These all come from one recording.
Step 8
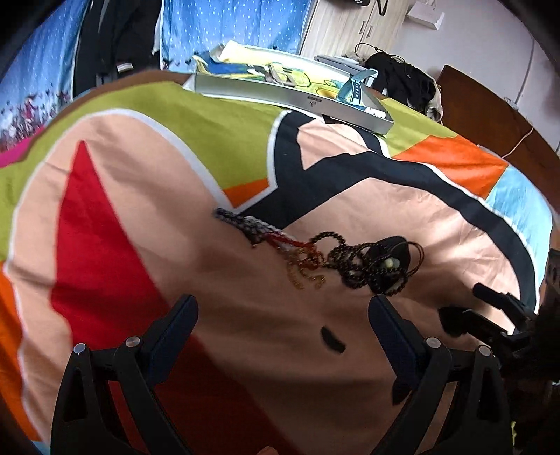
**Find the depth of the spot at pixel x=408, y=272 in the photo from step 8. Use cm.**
23.3

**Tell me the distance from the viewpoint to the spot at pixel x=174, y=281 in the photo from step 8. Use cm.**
15.5

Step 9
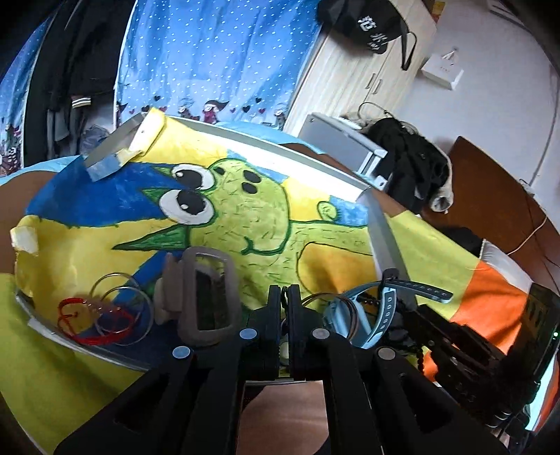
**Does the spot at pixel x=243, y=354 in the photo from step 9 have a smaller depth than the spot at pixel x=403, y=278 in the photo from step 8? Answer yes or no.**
yes

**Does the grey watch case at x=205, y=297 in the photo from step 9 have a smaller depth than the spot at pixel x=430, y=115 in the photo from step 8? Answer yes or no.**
yes

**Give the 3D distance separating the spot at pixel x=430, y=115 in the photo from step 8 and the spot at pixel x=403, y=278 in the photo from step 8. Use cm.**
104.7

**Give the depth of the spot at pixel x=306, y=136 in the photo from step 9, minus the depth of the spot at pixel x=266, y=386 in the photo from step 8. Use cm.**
75.5

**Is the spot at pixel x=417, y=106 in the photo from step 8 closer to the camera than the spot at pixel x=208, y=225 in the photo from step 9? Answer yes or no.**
no

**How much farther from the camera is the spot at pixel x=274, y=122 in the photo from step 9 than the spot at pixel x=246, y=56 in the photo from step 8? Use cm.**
37.2

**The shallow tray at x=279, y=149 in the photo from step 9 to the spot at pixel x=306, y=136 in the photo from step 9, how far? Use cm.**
69.3

